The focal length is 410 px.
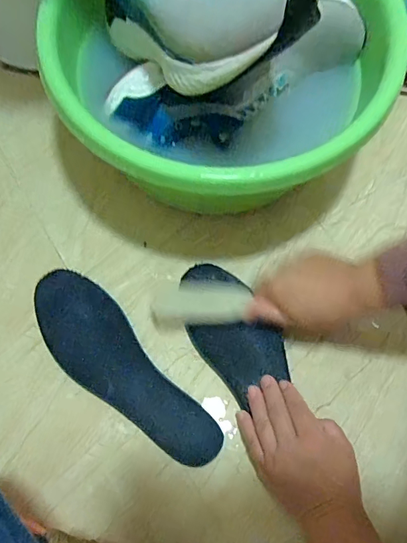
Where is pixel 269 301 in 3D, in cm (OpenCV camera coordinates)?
(7.0, 3.8, 44.4)

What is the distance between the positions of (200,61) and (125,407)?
13.08 inches

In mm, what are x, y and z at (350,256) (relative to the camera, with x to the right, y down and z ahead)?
(179, -10, 527)

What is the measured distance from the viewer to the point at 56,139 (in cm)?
57.1

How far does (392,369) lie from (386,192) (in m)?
0.231

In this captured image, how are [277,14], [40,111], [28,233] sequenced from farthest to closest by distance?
1. [40,111]
2. [28,233]
3. [277,14]

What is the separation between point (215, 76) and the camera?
39.4cm

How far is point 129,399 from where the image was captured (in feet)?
1.419

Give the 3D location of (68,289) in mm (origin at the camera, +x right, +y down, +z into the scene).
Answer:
(-159, 26, 477)

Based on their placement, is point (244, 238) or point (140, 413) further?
point (244, 238)

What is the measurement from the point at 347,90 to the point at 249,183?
223 mm

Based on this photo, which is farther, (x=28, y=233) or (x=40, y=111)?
(x=40, y=111)

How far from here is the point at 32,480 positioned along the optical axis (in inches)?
14.94

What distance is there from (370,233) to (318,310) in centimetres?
18.3

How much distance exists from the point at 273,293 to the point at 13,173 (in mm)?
363

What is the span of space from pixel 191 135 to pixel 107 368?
0.881 feet

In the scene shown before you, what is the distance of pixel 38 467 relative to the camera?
0.388m

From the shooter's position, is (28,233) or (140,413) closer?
(140,413)

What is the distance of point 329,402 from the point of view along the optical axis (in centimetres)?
44.2

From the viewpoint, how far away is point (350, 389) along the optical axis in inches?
17.84

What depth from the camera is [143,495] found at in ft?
1.252

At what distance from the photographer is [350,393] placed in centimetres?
45.1

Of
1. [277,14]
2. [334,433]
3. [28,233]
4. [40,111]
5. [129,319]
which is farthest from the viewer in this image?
[40,111]
